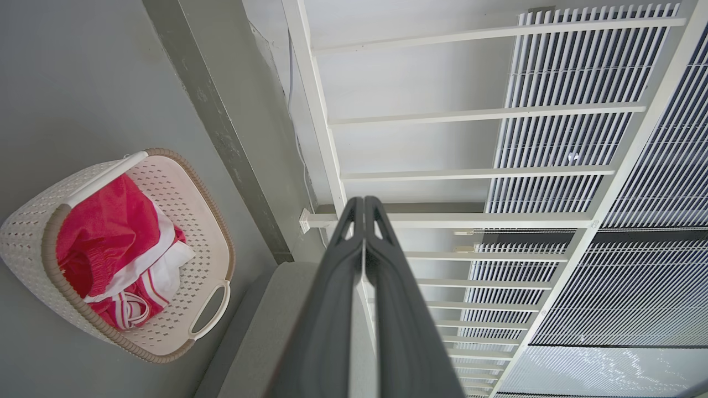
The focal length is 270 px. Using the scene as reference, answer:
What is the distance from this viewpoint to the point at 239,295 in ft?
2.415

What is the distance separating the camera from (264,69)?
78.9 cm

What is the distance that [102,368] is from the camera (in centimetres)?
38.9

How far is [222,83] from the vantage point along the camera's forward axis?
597 mm

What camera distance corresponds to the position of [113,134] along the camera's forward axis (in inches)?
16.91

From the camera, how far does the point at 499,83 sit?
85.1 cm

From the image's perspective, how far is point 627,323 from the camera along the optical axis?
50.52 inches

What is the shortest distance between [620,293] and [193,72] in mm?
1812

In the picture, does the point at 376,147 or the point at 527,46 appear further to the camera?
the point at 376,147

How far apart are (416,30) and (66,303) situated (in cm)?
92.1

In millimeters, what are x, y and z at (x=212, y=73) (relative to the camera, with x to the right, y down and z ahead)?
(-300, -247, 562)

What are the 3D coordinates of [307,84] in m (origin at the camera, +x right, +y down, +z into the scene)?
(-0.117, -0.264, 0.674)

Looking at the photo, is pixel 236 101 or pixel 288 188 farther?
pixel 288 188

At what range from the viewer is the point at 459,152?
1.033 metres

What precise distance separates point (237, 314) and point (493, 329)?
119.1 centimetres

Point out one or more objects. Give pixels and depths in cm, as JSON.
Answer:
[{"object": "laundry basket", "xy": [207, 243], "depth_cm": 51.2}]

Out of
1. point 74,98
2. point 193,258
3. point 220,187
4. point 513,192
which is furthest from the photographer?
point 513,192

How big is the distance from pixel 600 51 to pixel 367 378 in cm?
101.2
